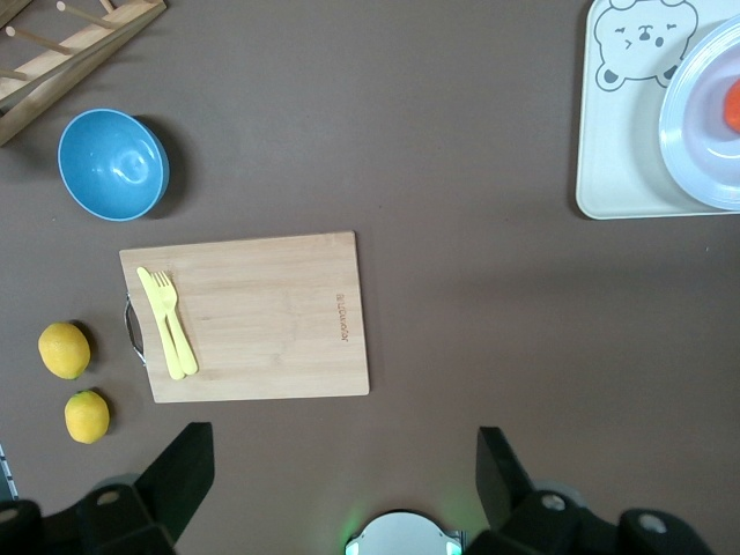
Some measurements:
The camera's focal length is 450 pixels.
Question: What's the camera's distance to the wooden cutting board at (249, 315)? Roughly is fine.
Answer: 63 centimeters

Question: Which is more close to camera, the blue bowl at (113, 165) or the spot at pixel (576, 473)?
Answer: the blue bowl at (113, 165)

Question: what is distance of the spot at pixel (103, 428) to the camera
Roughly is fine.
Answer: 69 centimeters

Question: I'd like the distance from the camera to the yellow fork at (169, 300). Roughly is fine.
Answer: 63 centimeters

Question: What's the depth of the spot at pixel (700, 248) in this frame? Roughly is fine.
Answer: 58 centimeters

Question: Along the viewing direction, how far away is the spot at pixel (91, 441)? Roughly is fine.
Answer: 68 centimeters

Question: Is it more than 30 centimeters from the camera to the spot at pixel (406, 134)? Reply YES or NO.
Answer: YES

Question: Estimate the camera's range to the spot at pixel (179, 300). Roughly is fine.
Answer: 63 centimeters

